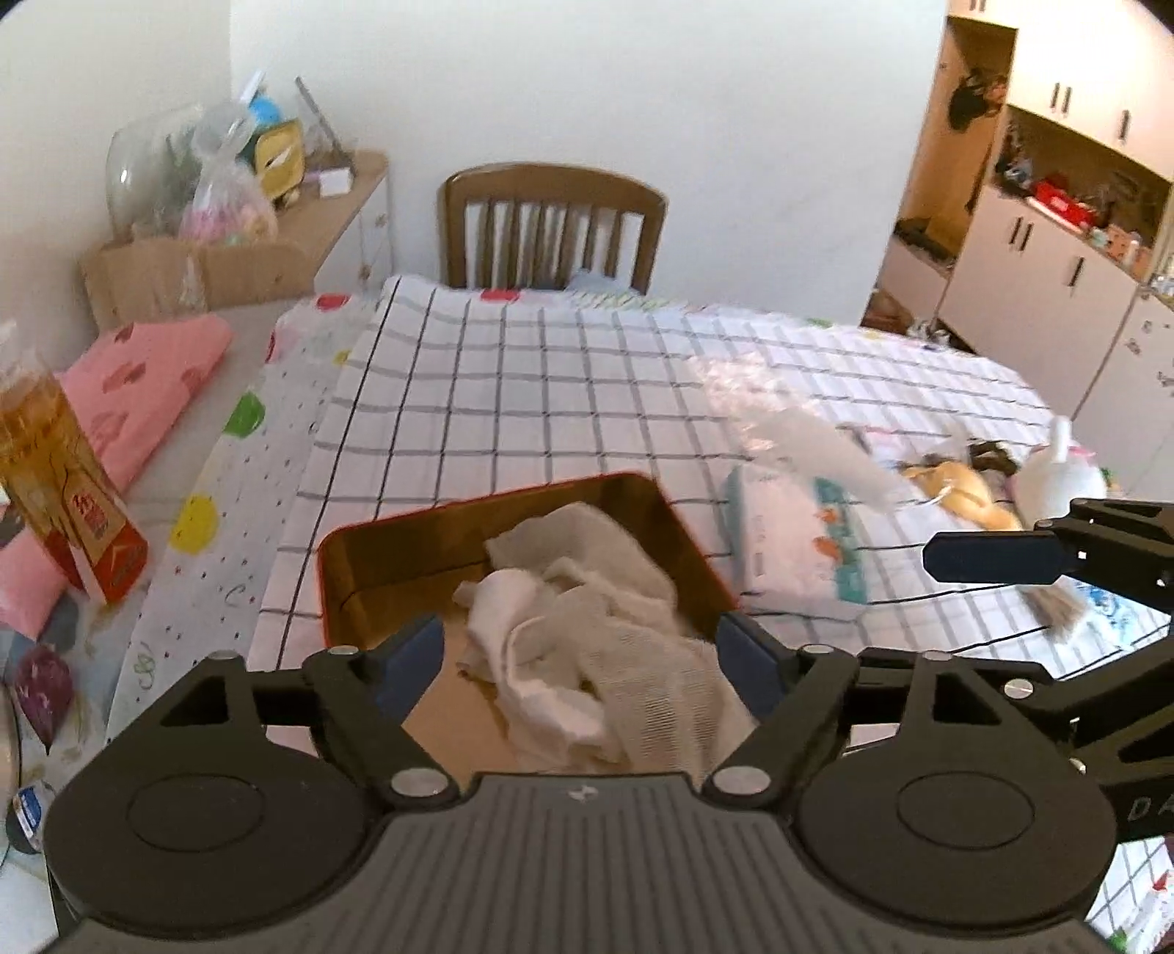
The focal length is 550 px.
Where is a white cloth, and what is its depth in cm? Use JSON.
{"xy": [601, 677], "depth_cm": 22.2}
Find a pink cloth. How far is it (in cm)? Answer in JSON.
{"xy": [128, 389], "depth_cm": 38.2}
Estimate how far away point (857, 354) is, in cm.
58.0
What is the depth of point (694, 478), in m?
0.397
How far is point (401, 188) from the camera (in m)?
1.016
